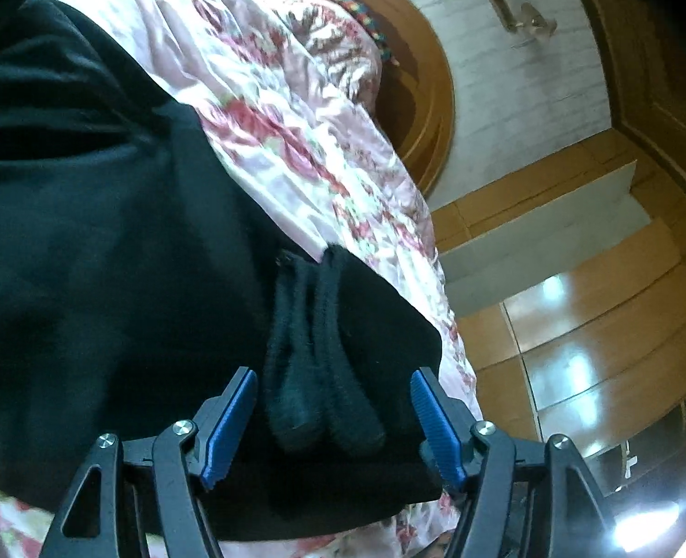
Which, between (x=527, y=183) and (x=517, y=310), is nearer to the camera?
(x=517, y=310)

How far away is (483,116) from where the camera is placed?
5.248 feet

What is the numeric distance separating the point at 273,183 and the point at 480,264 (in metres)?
1.636

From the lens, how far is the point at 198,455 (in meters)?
0.061

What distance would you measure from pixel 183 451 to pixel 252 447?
65 mm

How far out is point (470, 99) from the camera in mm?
1505

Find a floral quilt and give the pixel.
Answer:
[295, 111]

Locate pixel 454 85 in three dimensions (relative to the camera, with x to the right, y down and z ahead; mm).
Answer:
(741, -1283, 1441)

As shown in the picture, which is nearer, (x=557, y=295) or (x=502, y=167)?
(x=557, y=295)

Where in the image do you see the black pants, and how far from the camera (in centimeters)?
(111,249), 9.3 centimeters

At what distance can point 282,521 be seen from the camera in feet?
0.352

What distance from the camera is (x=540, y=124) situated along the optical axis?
1.557 meters

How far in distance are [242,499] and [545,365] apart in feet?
5.223

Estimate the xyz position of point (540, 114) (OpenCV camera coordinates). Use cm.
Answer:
(152.5, -128.4, 149.7)

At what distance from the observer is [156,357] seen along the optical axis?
97mm

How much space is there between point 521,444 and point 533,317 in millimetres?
1618

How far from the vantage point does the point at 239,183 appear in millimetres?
218

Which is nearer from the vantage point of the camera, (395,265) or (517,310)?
(395,265)

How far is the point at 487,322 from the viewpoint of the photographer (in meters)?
1.475
